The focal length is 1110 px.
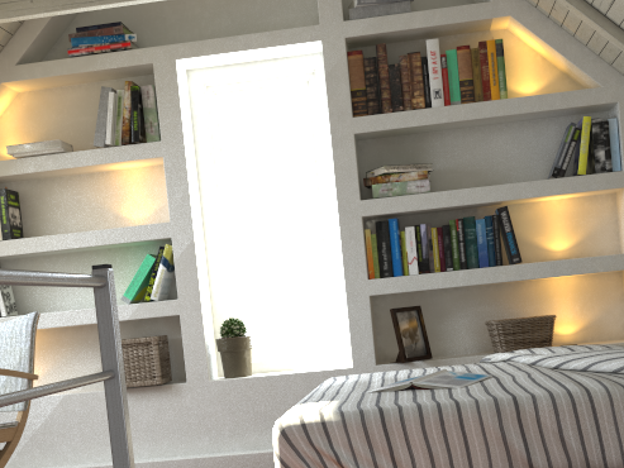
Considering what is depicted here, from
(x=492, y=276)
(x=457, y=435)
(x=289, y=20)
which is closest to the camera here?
(x=457, y=435)

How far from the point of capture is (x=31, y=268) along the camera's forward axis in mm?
4899

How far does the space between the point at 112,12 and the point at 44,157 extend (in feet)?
2.33

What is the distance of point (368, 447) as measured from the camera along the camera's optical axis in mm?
2646

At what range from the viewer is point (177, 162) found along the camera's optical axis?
4649 millimetres

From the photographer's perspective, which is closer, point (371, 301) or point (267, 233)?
point (371, 301)

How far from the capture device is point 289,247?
4948mm

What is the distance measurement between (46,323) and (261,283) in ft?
3.13

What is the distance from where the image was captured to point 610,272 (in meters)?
4.64

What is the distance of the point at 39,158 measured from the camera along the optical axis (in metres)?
4.71

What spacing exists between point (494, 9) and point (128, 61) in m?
1.49

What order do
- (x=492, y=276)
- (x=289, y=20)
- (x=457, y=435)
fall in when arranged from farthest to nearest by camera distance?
(x=289, y=20) > (x=492, y=276) > (x=457, y=435)

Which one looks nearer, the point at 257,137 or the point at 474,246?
the point at 474,246

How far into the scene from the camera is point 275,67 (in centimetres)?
484

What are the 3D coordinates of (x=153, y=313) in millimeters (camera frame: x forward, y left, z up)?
(4626, 660, -330)

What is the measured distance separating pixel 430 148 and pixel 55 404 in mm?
1913

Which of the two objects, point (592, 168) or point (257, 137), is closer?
point (592, 168)

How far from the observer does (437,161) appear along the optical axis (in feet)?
15.6

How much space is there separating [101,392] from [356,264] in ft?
3.93

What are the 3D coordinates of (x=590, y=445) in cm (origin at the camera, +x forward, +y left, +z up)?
(259, -66, -50)

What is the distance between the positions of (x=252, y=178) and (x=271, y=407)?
1.05 m

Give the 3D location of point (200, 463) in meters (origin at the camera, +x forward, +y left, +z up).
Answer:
(4.49, 0.46, -0.94)

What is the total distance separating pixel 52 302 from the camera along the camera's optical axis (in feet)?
16.0
